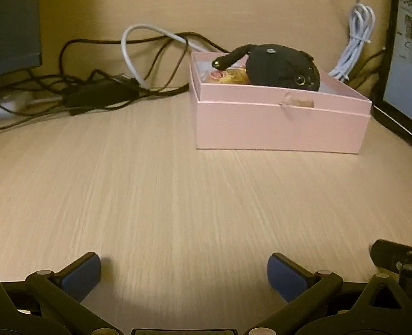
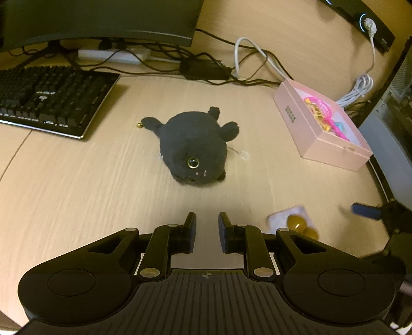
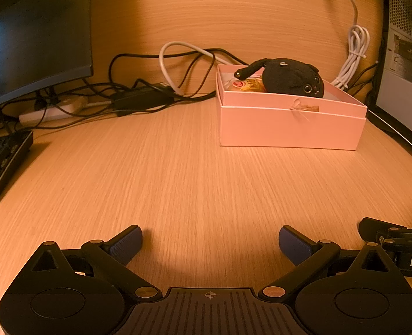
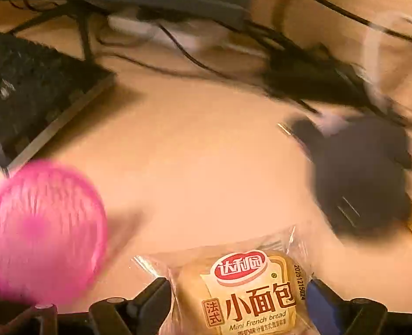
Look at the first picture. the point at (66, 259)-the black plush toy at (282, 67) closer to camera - The point at (66, 259).
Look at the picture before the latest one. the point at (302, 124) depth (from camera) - 23.5 centimeters.
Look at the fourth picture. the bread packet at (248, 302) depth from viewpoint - 12.7 centimeters.
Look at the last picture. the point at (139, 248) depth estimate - 19.6 centimeters.
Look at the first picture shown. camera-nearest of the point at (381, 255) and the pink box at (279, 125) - The point at (381, 255).
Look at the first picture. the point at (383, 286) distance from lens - 7.4 centimeters.
